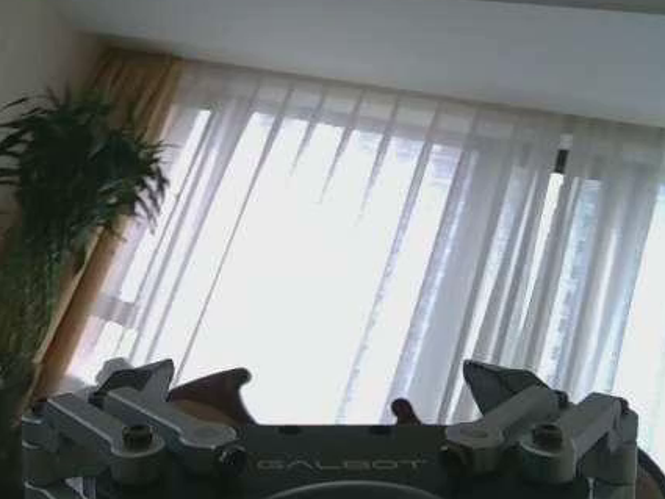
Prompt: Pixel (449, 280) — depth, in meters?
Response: 2.60 metres

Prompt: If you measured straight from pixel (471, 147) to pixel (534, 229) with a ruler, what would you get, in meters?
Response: 0.46 metres

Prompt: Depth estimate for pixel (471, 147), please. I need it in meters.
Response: 2.76 metres

